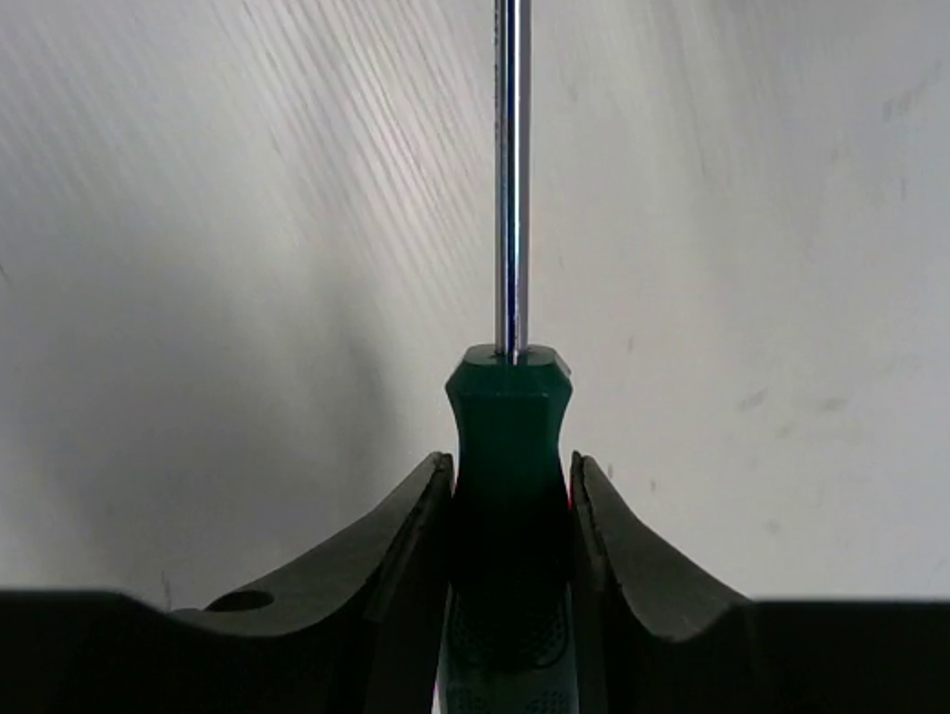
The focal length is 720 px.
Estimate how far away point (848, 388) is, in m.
0.316
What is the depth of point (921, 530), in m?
0.361
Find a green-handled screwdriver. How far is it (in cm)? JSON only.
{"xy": [508, 649], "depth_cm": 13.2}
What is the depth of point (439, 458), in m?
0.142
